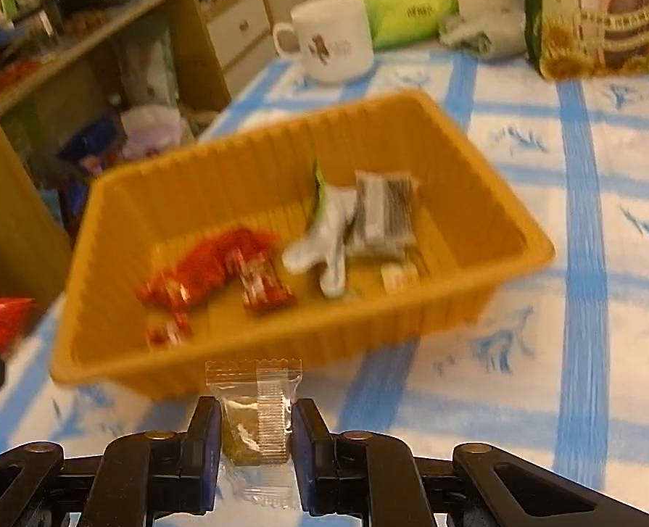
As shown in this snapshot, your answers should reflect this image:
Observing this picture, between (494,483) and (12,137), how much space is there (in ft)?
4.201

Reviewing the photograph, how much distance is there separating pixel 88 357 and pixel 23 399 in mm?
104

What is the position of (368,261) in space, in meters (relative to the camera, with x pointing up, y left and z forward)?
(0.002, -0.030, 0.372)

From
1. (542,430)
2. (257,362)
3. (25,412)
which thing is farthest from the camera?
(25,412)

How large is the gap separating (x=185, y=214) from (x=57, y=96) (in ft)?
3.419

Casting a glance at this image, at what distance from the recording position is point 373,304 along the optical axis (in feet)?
0.856

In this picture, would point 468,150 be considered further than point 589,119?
No

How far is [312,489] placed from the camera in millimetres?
91

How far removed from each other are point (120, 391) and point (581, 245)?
1.076 ft

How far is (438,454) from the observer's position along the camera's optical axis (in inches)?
10.39

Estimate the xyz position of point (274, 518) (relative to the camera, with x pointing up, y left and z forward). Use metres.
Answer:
(-0.129, 0.023, 0.252)

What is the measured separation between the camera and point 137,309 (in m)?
0.368

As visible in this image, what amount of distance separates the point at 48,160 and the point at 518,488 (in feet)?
4.173

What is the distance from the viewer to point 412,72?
0.583 meters

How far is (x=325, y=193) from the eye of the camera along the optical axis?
1.253 ft

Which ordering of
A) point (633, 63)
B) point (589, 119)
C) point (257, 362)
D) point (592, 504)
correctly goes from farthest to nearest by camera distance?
point (633, 63)
point (589, 119)
point (257, 362)
point (592, 504)

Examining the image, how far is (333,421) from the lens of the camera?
0.947 ft

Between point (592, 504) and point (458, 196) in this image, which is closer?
point (592, 504)

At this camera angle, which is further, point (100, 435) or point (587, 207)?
point (587, 207)

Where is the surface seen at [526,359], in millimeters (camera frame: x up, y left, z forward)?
(-54, -117, 295)

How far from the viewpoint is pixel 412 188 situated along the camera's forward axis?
15.85 inches

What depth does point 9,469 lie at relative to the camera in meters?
0.072

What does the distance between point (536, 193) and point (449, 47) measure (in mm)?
307
